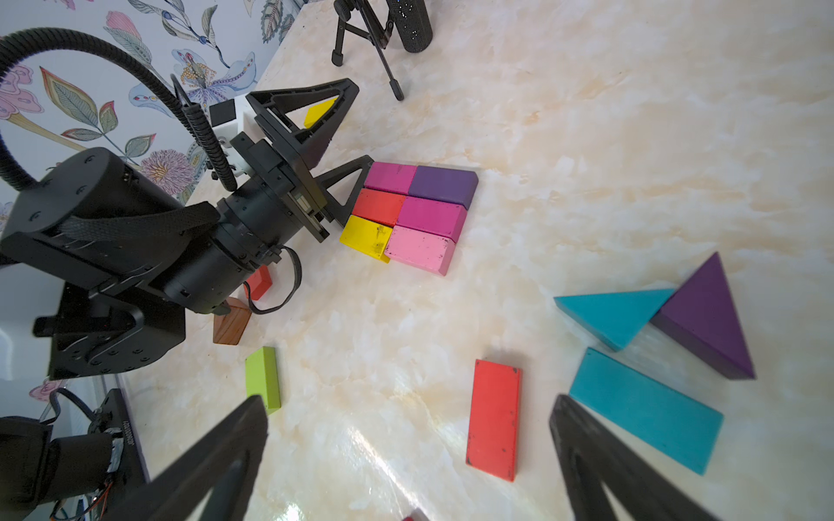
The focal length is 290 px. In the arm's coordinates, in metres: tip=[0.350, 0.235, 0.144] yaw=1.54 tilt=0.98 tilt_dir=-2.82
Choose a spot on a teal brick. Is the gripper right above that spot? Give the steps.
Teal brick: pixel (646, 409)
Where the gripper would land: (491, 406)
Gap right in the picture: about 0.082 m
Gap up in the picture: about 0.001 m
Picture right, in the arm's axes = (cos(yaw), sin(yaw)) = (cos(1.54), sin(1.54)) = (0.031, 1.000)
Picture up, in the arm's axes = (-sin(yaw), cos(yaw)) = (-1.000, 0.031)
Move = gap right * picture right + gap up * picture up = 0.082 * (0.031, 1.000) + 0.001 * (-1.000, 0.031) = (0.002, 0.082) m
Goal = tip + move = (0.350, 0.235) + (0.002, 0.082) = (0.352, 0.317) m
Distance to move = sqrt(0.002^2 + 0.082^2) = 0.082 m
Lined up (within 0.02 m)? 0.082 >= 0.02, so no
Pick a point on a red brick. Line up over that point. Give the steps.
Red brick: pixel (494, 420)
Where the gripper would land: (491, 406)
Gap right in the picture: about 0.000 m
Gap up in the picture: about -0.007 m
Picture right, in the arm's axes = (cos(yaw), sin(yaw)) = (cos(1.54), sin(1.54)) = (0.031, 1.000)
Picture up, in the arm's axes = (-sin(yaw), cos(yaw)) = (-1.000, 0.031)
Move = gap right * picture right + gap up * picture up = 0.000 * (0.031, 1.000) + (-0.007) * (-1.000, 0.031) = (0.007, 0.000) m
Goal = tip + move = (0.350, 0.235) + (0.007, 0.000) = (0.357, 0.235) m
Distance to move = sqrt(0.007^2 + 0.000^2) = 0.007 m
Already lined up (within 0.02 m)? 0.007 < 0.02, so yes
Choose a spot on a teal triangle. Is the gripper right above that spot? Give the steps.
Teal triangle: pixel (613, 313)
Where the gripper would land: (491, 406)
Gap right in the picture: about 0.077 m
Gap up in the picture: about 0.045 m
Picture right, in the arm's axes = (cos(yaw), sin(yaw)) = (cos(1.54), sin(1.54)) = (0.031, 1.000)
Picture up, in the arm's axes = (-sin(yaw), cos(yaw)) = (-1.000, 0.031)
Move = gap right * picture right + gap up * picture up = 0.077 * (0.031, 1.000) + 0.045 * (-1.000, 0.031) = (-0.043, 0.078) m
Goal = tip + move = (0.350, 0.235) + (-0.043, 0.078) = (0.307, 0.313) m
Distance to move = sqrt((-0.043)^2 + 0.078^2) = 0.089 m
Lined up (within 0.02 m)? 0.089 >= 0.02, so no
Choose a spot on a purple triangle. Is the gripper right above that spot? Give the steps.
Purple triangle: pixel (706, 315)
Where the gripper would land: (491, 406)
Gap right in the picture: about 0.115 m
Gap up in the picture: about 0.041 m
Picture right, in the arm's axes = (cos(yaw), sin(yaw)) = (cos(1.54), sin(1.54)) = (0.031, 1.000)
Picture up, in the arm's axes = (-sin(yaw), cos(yaw)) = (-1.000, 0.031)
Move = gap right * picture right + gap up * picture up = 0.115 * (0.031, 1.000) + 0.041 * (-1.000, 0.031) = (-0.037, 0.116) m
Goal = tip + move = (0.350, 0.235) + (-0.037, 0.116) = (0.313, 0.351) m
Distance to move = sqrt((-0.037)^2 + 0.116^2) = 0.122 m
Lined up (within 0.02 m)? 0.122 >= 0.02, so no
